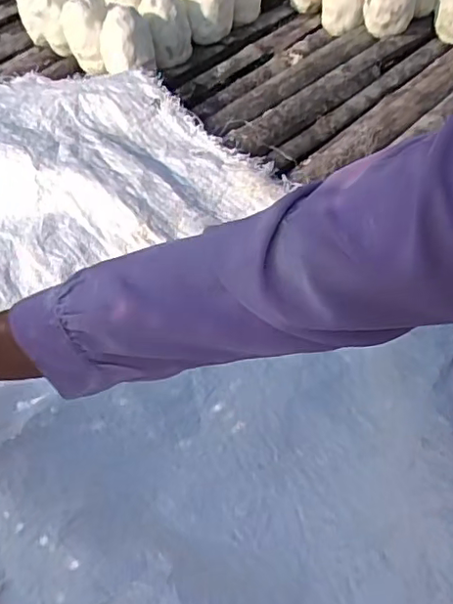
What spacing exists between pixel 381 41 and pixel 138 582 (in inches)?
31.71

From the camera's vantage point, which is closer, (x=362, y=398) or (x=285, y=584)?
(x=285, y=584)

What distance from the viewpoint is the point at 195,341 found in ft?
1.289

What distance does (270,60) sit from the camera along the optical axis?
0.931 m

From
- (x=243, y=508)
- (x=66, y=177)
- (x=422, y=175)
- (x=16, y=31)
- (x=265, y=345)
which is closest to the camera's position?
(x=422, y=175)

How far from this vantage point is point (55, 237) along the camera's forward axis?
0.747 metres

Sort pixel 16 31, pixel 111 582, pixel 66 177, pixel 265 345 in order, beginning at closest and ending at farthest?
pixel 265 345
pixel 111 582
pixel 66 177
pixel 16 31

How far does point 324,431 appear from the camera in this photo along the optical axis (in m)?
0.539

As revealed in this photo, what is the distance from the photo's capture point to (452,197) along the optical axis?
0.264 meters

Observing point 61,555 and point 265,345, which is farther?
point 61,555

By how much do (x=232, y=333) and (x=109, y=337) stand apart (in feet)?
0.272

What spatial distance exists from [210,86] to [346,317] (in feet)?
2.231

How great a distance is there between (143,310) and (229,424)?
0.718ft

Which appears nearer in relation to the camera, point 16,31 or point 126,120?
point 126,120

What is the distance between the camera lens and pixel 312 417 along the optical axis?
0.550m

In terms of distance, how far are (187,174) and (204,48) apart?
0.920 feet

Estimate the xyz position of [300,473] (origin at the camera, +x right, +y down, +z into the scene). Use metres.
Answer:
(0.066, 0.152, 0.524)

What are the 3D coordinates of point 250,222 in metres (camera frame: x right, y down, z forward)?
(0.016, -0.051, 0.379)

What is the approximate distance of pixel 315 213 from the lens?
0.324m

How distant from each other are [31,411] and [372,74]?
67.7cm

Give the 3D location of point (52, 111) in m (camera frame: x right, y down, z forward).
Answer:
(-0.239, -0.263, 0.839)

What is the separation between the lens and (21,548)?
512mm

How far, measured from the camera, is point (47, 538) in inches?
19.80
